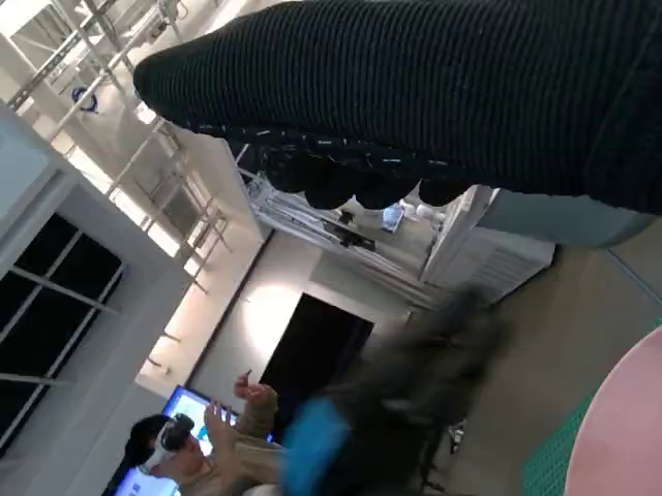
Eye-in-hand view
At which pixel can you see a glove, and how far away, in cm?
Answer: (434, 93), 7.2 centimetres
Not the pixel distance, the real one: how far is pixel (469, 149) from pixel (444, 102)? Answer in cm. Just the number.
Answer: 0.9
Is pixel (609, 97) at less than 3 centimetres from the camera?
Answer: No.
